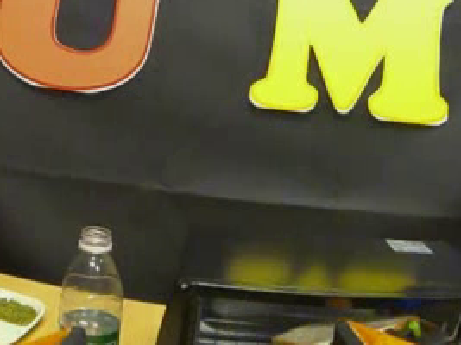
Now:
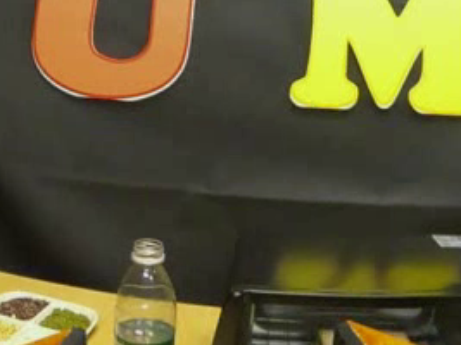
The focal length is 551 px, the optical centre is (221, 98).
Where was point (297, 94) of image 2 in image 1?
[256, 94]
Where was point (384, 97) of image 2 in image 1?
[343, 102]
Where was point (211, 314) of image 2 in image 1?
[156, 311]
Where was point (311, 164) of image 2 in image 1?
[266, 165]
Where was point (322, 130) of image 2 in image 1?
[278, 131]
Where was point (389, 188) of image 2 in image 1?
[343, 193]
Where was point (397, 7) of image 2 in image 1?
[362, 14]
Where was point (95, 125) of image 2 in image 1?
[52, 115]
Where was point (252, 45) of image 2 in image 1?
[214, 44]
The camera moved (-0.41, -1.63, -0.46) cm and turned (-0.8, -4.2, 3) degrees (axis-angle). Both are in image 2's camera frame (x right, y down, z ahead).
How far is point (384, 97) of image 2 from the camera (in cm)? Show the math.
In image 1: (343, 102)
Lens distortion: too large to triangulate
Depth by eye ~ 85.2 cm
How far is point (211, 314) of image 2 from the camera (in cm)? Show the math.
In image 1: (156, 311)
Lens distortion: too large to triangulate
Depth by eye ~ 74.1 cm
